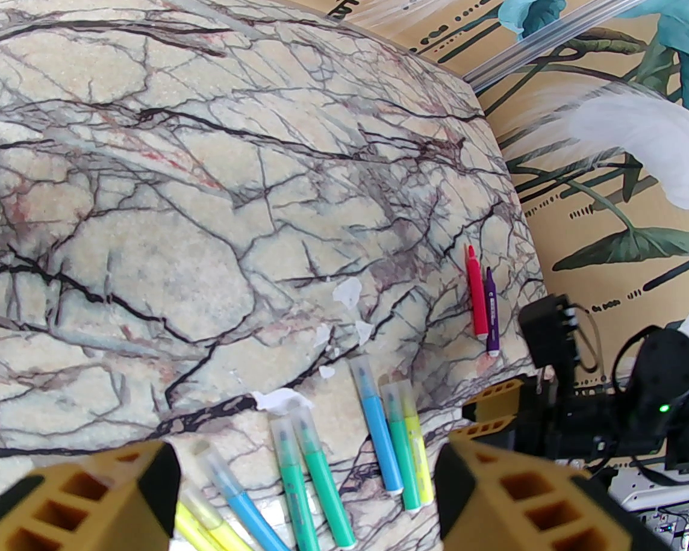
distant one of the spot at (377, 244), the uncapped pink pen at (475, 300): uncapped pink pen at (475, 300)
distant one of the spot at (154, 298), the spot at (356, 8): spot at (356, 8)
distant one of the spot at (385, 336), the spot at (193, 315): spot at (385, 336)
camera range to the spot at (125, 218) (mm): 237
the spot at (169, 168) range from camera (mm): 267
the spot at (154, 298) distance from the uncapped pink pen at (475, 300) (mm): 373
